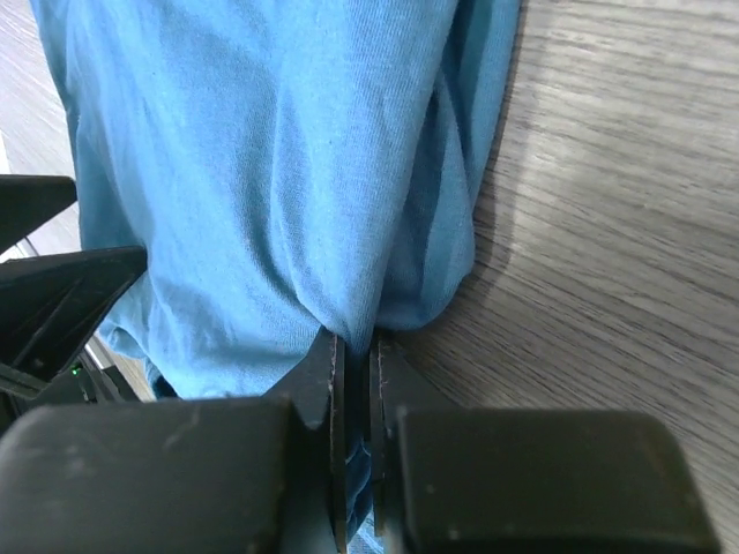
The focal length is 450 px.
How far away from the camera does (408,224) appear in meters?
0.122

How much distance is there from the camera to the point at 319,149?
0.397 ft

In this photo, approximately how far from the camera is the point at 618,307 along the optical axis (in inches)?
3.82

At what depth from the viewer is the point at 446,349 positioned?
0.134 meters

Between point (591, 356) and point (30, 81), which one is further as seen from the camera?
point (30, 81)

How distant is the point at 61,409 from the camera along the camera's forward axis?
0.113 feet

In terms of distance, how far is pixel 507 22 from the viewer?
3.76 inches

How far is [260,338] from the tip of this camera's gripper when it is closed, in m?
0.043

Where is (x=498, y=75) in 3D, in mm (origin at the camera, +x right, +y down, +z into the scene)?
(28, -45, 100)

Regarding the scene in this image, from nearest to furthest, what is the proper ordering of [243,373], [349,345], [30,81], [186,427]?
1. [186,427]
2. [349,345]
3. [243,373]
4. [30,81]

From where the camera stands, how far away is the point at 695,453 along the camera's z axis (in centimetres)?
3.2

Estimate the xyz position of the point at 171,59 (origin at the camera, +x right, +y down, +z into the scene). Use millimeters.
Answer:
(-71, -77, 160)

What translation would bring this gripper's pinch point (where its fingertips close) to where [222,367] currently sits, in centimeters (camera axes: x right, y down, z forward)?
(-5.7, 1.9, 3.3)

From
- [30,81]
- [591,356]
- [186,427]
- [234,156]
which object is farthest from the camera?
[30,81]

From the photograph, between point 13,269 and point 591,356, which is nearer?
point 591,356

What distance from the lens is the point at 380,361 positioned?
10.4 cm

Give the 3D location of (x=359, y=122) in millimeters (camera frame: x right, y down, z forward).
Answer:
(-3, -37, 109)

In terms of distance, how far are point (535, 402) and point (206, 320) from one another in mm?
135

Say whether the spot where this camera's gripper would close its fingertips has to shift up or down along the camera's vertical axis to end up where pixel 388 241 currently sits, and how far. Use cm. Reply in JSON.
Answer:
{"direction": "up", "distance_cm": 2.7}

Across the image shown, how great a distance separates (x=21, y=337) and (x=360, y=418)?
7.12 inches

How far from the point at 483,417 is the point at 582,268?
0.078 metres

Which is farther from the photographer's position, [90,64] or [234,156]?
[90,64]

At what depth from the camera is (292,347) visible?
0.512 ft

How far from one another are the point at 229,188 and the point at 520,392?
11.3 cm

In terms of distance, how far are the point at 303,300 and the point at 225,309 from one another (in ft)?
0.188

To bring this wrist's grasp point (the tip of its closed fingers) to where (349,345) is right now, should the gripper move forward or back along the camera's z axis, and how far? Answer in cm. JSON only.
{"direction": "back", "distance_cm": 2.6}
